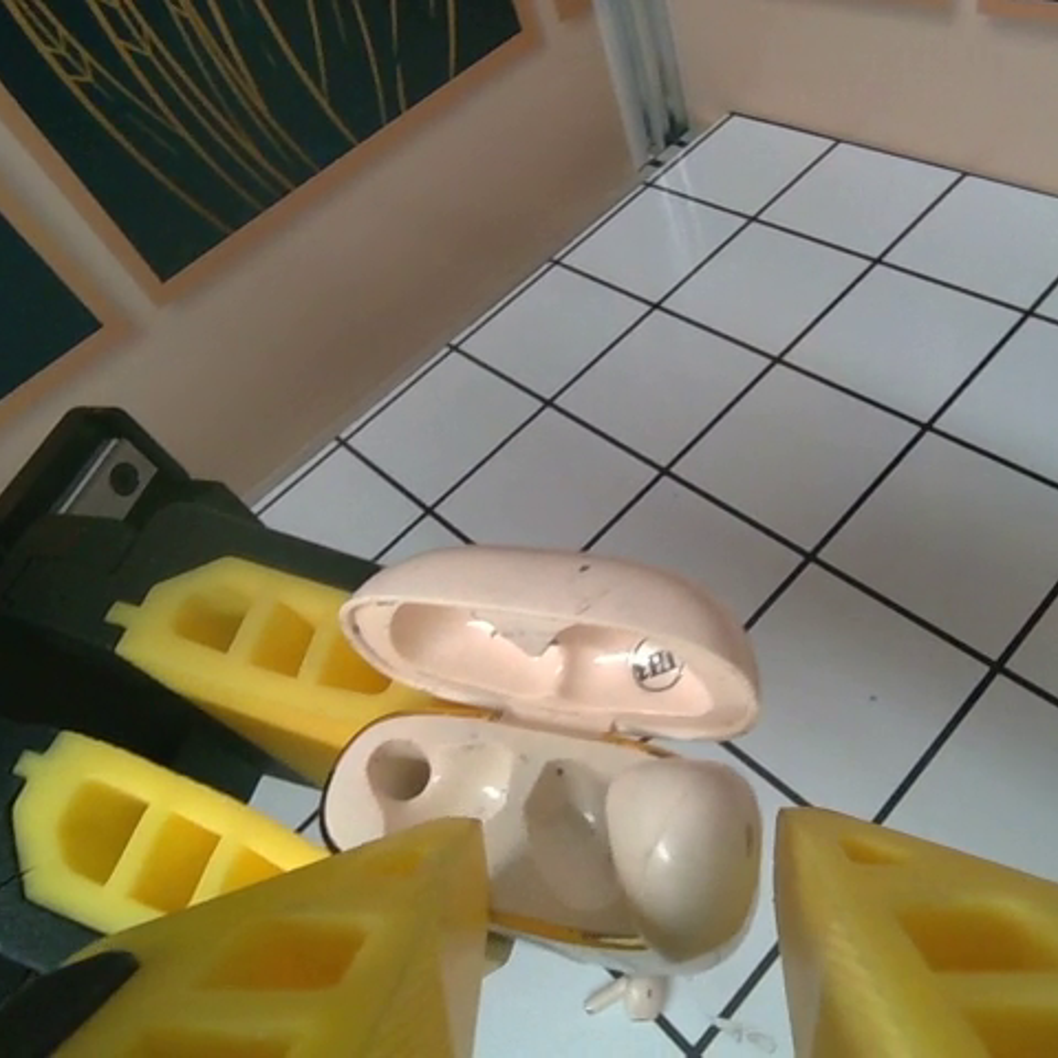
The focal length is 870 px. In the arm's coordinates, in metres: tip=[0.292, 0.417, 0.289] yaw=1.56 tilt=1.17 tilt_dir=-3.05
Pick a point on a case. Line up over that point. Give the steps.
Case: at (587, 655)
Spot straight below the gripper: (627, 859)
Offset right in the image ≈ -0.004 m
Offset up in the image ≈ 0.026 m
Image right, in the arm's axes = (cos(yaw), sin(yaw)) = (cos(1.56), sin(1.56)) = (0.011, 1.000)
Image up, in the arm's axes = (-sin(yaw), cos(yaw)) = (-1.000, 0.011)
Move = offset right × image right + offset up × image up = -0.004 × (0.011, 1.000) + 0.026 × (-1.000, 0.011) = (-0.026, -0.004) m
Goal = tip + move = (0.292, 0.417) + (-0.026, -0.004) = (0.266, 0.413) m
Length of the move = √((-0.026)² + (-0.004)²) = 0.026 m
Lined up before the move (within 0.02 m)? 0.026 ≥ 0.02, so no
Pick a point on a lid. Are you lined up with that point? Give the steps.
Lid: at (479, 638)
Spot straight below the gripper: (627, 859)
Offset right in the image ≈ -0.017 m
Offset up in the image ≈ 0.029 m
Image right, in the arm's axes = (cos(yaw), sin(yaw)) = (cos(1.56), sin(1.56)) = (0.011, 1.000)
Image up, in the arm's axes = (-sin(yaw), cos(yaw)) = (-1.000, 0.011)
Move = offset right × image right + offset up × image up = -0.017 × (0.011, 1.000) + 0.029 × (-1.000, 0.011) = (-0.029, -0.017) m
Goal = tip + move = (0.292, 0.417) + (-0.029, -0.017) = (0.263, 0.400) m
Length of the move = √((-0.029)² + (-0.017)²) = 0.034 m
Lined up (within 0.02 m)? 0.034 ≥ 0.02, so no
